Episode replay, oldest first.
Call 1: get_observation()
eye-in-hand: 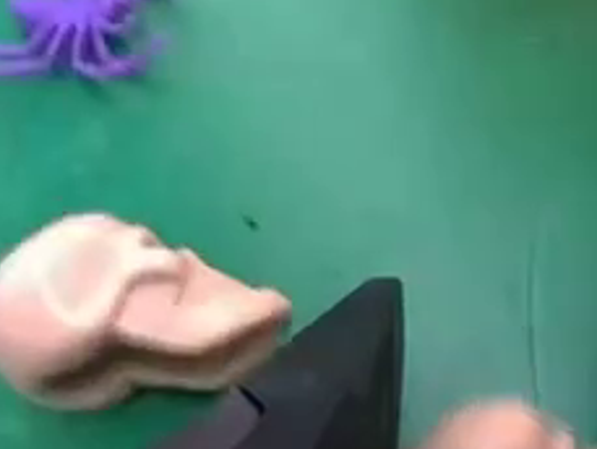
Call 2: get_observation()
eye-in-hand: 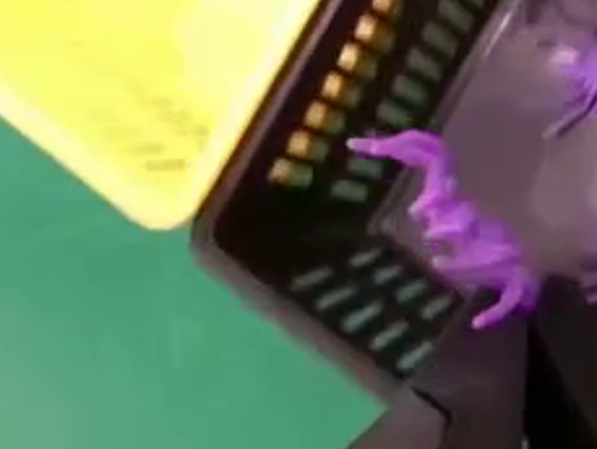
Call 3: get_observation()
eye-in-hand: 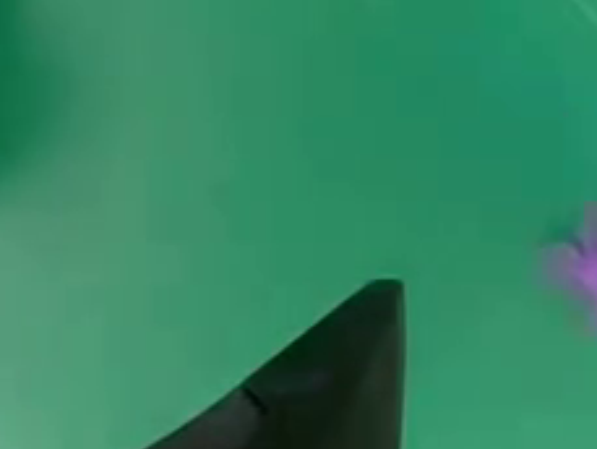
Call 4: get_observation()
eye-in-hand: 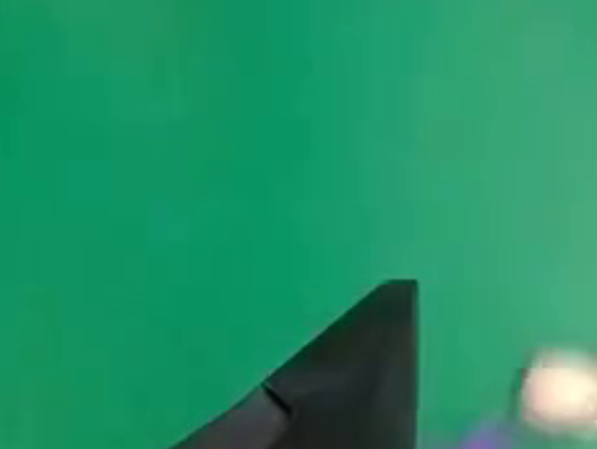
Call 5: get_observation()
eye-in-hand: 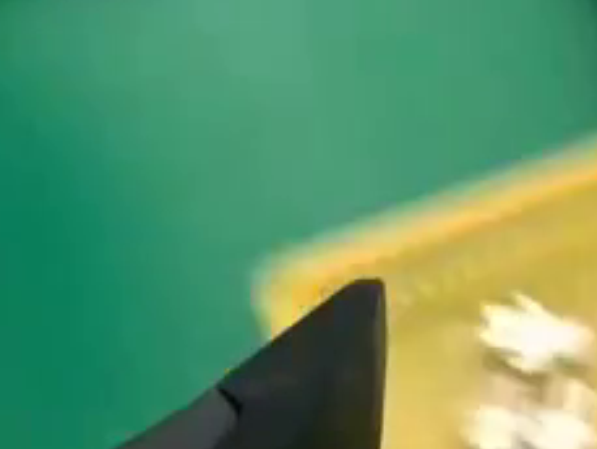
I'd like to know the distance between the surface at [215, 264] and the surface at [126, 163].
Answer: 5.4 cm
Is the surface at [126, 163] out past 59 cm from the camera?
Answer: no
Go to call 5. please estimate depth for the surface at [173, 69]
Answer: 32.8 cm
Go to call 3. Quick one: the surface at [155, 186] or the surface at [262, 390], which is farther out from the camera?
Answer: the surface at [155, 186]
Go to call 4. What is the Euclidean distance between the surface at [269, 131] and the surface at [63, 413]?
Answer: 9.9 cm
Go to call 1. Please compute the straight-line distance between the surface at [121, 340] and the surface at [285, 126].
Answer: 4.3 cm
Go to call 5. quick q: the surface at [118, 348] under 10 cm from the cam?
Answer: no
